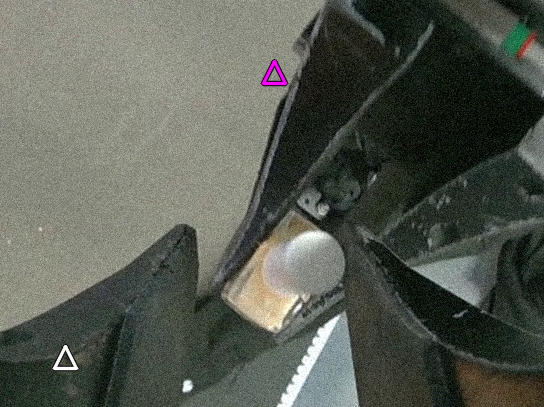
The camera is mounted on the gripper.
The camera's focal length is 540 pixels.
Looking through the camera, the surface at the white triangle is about 6 centimeters away.
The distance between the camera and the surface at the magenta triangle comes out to 61 centimeters.
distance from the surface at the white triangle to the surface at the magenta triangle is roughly 57 centimeters
